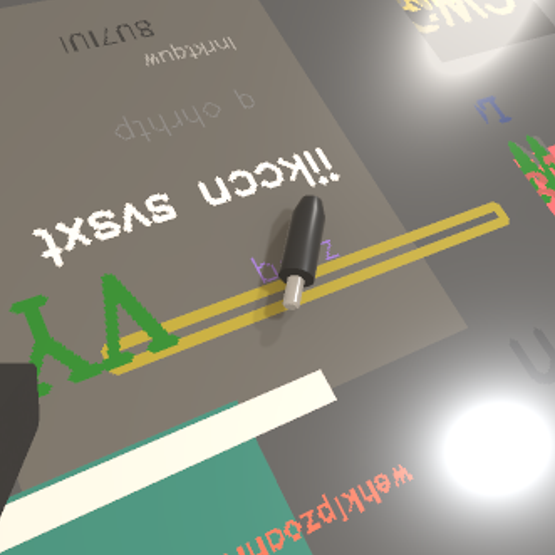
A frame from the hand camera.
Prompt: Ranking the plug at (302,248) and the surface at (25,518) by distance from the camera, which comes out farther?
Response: The plug at (302,248).

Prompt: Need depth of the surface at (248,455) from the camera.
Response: 22.3cm.

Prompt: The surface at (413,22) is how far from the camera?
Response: 33.1cm.

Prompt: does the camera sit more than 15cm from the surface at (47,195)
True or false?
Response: True.

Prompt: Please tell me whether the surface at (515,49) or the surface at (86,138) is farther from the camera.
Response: The surface at (515,49).

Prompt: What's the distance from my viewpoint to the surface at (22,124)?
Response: 25.3cm.

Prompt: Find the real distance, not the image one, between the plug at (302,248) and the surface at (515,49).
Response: 16.5cm.

